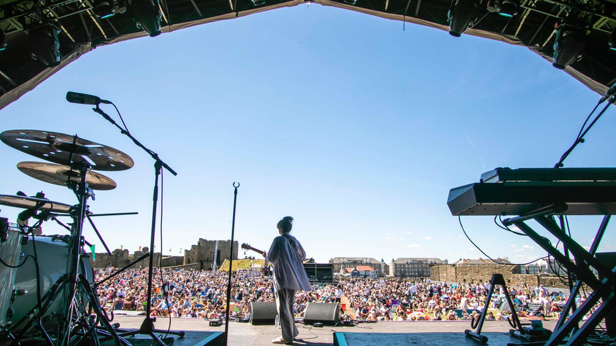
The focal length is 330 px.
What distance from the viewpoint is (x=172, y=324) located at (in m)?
4.54

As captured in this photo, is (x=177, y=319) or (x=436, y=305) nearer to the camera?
(x=177, y=319)

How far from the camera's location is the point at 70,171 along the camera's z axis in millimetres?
2826

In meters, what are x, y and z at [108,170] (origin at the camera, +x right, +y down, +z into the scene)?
(-2.00, -0.03, 3.29)

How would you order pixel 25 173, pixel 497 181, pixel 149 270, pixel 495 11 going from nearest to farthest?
1. pixel 497 181
2. pixel 149 270
3. pixel 25 173
4. pixel 495 11

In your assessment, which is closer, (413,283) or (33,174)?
(33,174)

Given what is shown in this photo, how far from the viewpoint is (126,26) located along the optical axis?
4.87 meters

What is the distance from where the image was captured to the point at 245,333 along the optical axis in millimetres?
4039

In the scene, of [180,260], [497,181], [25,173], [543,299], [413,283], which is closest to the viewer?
[497,181]

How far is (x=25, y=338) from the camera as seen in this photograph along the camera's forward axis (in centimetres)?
284

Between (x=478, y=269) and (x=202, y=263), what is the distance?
4851cm

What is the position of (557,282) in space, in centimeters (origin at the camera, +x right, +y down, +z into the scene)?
(2308, 1010, 3033)

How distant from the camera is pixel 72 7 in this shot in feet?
14.7

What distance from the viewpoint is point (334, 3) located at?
5016 mm

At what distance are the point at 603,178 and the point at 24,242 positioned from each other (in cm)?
452

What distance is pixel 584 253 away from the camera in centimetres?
201

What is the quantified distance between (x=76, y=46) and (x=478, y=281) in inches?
1812

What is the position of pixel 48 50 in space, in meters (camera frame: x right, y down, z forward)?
(-3.26, -1.54, 4.11)

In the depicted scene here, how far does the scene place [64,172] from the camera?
320 cm

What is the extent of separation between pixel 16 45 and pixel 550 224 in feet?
21.1

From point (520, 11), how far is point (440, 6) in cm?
106

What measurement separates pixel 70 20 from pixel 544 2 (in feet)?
21.9

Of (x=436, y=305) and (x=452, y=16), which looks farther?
(x=436, y=305)
